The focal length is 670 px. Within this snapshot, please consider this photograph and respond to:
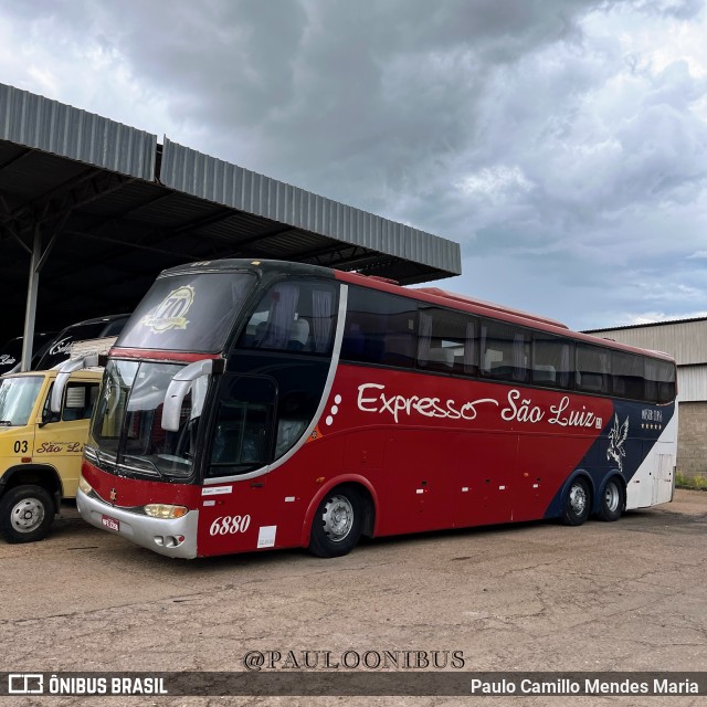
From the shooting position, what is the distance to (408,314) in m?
9.54

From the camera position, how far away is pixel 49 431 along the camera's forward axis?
9.09 meters

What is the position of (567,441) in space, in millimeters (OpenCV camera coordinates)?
(4013, 1649, 12602)

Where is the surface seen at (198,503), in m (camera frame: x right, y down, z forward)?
(-1.61, 1.56, 6.98)

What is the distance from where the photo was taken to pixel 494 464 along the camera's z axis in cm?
1109

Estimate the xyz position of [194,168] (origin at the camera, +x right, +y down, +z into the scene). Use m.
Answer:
(-3.54, -4.14, 15.01)

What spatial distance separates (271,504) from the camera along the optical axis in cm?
770

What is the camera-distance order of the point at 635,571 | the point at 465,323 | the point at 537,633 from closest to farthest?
the point at 537,633
the point at 635,571
the point at 465,323

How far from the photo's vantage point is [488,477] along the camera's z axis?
11.0 m

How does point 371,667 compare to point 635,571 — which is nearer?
point 371,667

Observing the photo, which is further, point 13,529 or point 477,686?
point 13,529

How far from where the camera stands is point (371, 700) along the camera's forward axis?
418cm

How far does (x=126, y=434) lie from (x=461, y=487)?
17.3ft

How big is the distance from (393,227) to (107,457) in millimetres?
13166

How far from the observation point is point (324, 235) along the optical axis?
1791cm

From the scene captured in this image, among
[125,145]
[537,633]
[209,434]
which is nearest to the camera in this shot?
[537,633]

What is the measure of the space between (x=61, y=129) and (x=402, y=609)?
37.1 feet

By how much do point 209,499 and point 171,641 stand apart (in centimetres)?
209

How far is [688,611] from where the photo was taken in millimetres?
6578

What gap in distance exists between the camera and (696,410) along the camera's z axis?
27.9 meters

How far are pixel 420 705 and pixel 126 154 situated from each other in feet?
41.7

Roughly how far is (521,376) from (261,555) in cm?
547

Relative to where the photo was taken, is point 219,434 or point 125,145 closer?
point 219,434
